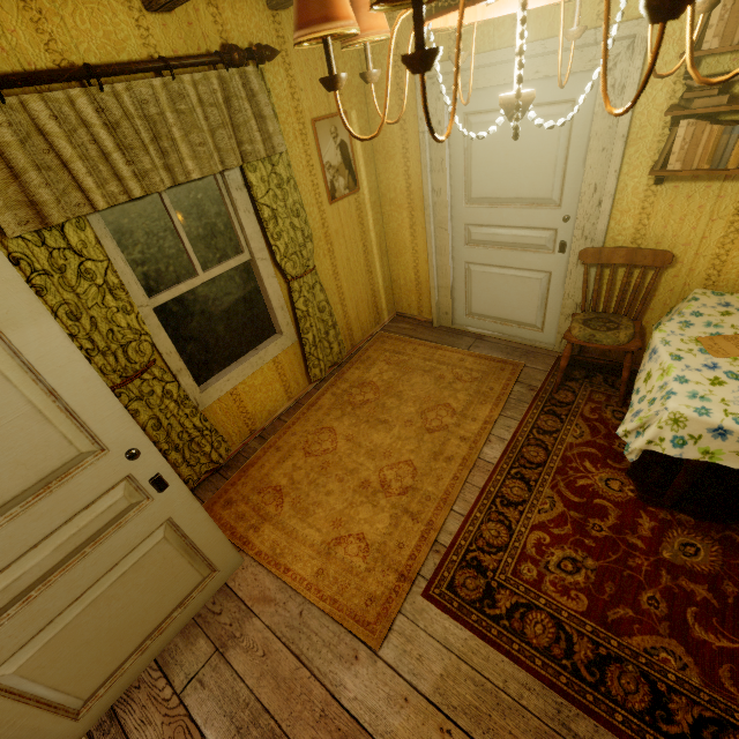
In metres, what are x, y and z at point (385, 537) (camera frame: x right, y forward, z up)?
(0.10, 2.39, -1.09)

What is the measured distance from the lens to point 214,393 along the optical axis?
287 centimetres

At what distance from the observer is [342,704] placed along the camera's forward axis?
70.6 inches

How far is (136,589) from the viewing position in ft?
6.07

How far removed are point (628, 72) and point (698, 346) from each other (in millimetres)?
1669

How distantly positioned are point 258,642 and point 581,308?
3.23 m

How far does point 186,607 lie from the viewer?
84.0 inches

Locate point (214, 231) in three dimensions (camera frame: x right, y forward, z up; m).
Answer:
(-1.11, 2.64, 0.98)

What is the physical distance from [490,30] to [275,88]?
152cm

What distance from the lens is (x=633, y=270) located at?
2.80 meters

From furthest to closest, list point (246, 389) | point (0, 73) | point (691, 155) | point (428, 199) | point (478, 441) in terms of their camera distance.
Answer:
point (428, 199) → point (246, 389) → point (478, 441) → point (691, 155) → point (0, 73)

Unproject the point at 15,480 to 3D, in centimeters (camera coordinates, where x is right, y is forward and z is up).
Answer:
(-129, 135, -41)

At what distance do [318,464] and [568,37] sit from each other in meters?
2.75

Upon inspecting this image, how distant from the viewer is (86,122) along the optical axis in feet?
5.73

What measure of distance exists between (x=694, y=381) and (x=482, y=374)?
1.70 meters

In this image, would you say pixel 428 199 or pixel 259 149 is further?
pixel 428 199

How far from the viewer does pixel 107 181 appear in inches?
73.7

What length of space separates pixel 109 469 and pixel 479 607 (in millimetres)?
1969

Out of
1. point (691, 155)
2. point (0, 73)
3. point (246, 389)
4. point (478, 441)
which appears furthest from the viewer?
point (246, 389)

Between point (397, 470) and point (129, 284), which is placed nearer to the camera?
point (129, 284)

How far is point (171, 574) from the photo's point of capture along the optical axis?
1.99 meters

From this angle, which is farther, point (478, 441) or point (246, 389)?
point (246, 389)

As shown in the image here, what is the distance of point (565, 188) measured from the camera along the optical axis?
2.81 m
